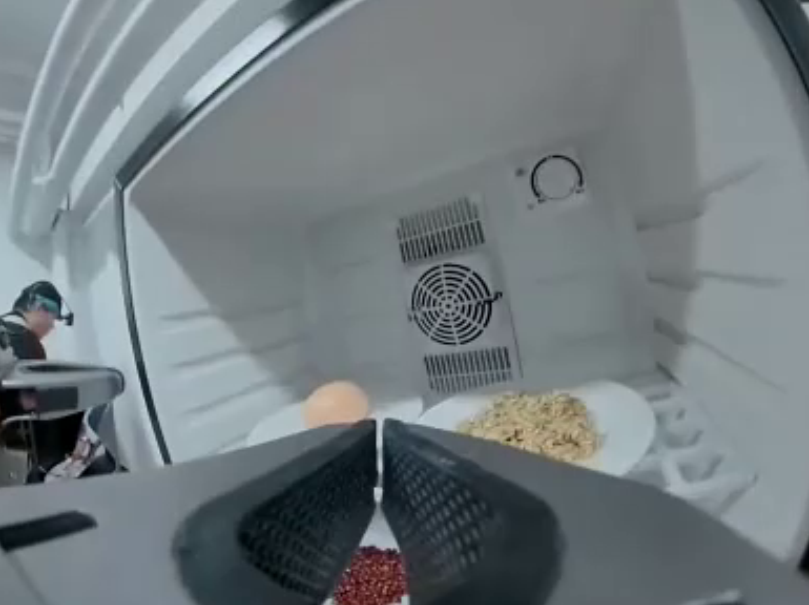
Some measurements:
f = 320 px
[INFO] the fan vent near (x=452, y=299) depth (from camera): 31 centimeters.
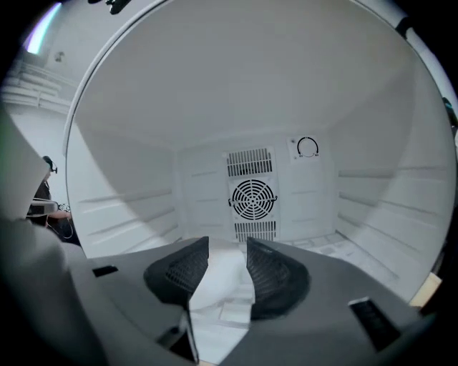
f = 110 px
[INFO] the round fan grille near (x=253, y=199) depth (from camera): 21 centimeters.
